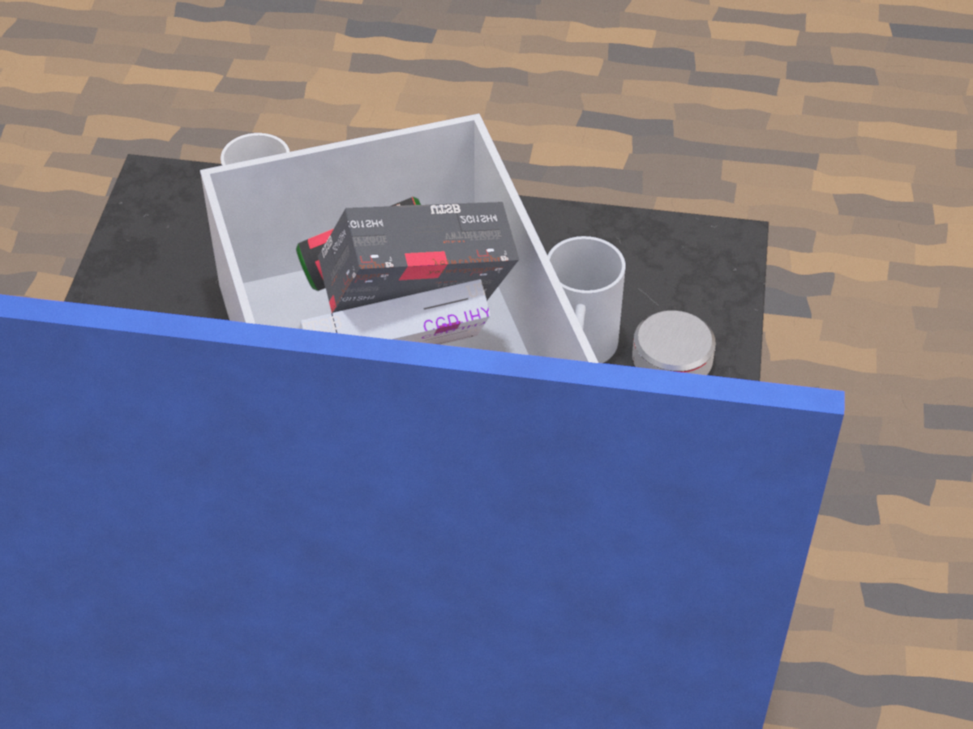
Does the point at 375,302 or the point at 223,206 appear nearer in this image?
the point at 375,302

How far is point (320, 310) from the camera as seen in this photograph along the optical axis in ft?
5.957

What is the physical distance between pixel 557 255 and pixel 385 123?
1.344 metres

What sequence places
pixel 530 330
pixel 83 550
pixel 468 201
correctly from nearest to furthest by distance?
pixel 83 550 → pixel 530 330 → pixel 468 201

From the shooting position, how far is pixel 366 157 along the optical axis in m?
1.763

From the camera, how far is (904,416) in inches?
101.06

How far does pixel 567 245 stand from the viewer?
1.732 m

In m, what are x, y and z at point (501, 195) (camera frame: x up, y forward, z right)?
(0.175, 1.729, 0.016)

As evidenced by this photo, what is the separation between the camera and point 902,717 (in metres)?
2.226

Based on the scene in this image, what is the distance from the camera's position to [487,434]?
1.153m

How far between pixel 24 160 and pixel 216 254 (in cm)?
129.8

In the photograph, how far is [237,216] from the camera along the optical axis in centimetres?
176.8

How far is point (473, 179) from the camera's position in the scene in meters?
1.834

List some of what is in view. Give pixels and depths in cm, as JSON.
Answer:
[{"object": "can", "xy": [674, 343], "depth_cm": 174.3}, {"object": "mug", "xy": [590, 274], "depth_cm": 176.9}]

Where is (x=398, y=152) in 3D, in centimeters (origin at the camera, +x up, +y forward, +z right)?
(22.5, 177.1, -9.3)

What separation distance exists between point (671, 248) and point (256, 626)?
726mm

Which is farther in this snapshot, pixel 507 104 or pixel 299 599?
pixel 507 104

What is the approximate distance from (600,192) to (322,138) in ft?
1.673
